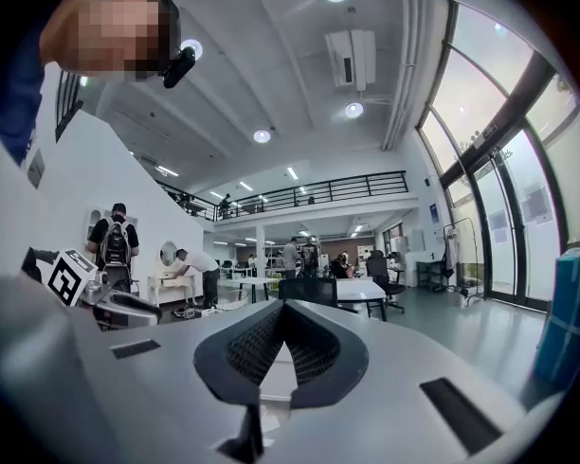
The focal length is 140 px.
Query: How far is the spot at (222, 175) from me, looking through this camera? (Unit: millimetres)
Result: Somewhere near 5036 millimetres.
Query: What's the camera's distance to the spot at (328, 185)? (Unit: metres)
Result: It's 4.430 metres away.
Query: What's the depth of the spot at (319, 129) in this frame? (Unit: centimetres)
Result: About 419.5 centimetres.
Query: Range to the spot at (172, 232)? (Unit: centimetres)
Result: Looks like 276.4 centimetres.
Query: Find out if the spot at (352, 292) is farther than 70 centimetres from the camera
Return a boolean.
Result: true
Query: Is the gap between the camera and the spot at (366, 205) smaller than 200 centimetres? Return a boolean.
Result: false
